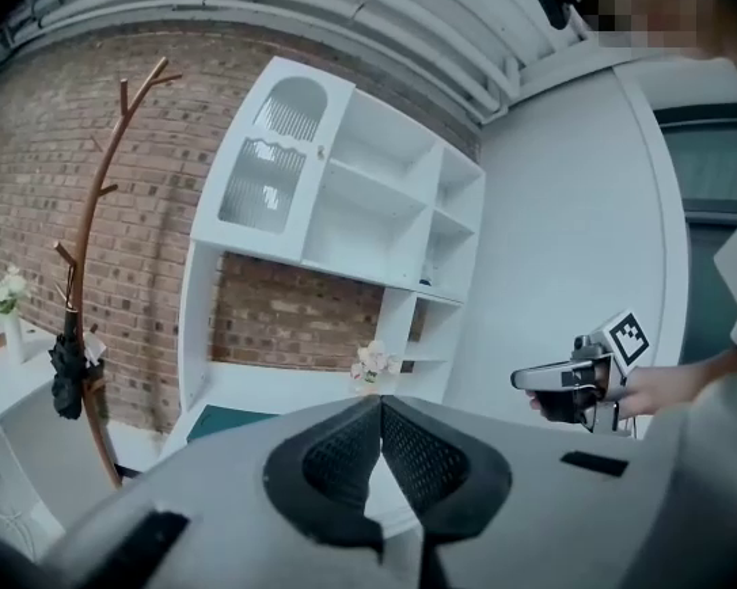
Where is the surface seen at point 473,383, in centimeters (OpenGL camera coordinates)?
(60.4, -51.9, -105.3)

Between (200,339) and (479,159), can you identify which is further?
(479,159)

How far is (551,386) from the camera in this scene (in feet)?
0.61

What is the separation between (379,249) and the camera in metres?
0.90

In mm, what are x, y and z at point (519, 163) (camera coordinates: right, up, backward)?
(922, 818, -961)

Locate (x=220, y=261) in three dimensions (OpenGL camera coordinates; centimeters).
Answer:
(-58.4, 13.1, -71.2)

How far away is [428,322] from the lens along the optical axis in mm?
1015

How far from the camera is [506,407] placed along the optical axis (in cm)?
84.5

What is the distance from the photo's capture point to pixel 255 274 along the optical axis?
0.77 m

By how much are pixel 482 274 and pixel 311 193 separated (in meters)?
1.06

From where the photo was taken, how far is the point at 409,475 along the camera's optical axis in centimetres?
7.3

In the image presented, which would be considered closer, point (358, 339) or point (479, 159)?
point (358, 339)

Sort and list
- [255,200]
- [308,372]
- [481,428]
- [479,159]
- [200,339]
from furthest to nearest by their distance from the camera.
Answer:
1. [479,159]
2. [308,372]
3. [200,339]
4. [255,200]
5. [481,428]

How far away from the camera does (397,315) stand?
0.80 meters

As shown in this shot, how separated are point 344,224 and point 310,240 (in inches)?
6.18

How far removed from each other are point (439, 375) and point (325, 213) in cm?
86.7

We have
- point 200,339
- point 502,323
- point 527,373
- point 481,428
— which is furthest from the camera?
point 502,323

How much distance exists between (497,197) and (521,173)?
0.22 meters

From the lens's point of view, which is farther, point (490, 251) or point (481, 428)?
point (490, 251)

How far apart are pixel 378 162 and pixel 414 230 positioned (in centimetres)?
39.3

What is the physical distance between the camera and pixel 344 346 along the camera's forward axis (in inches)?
37.92

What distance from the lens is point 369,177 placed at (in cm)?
60.3

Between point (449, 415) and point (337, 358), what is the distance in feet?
3.06
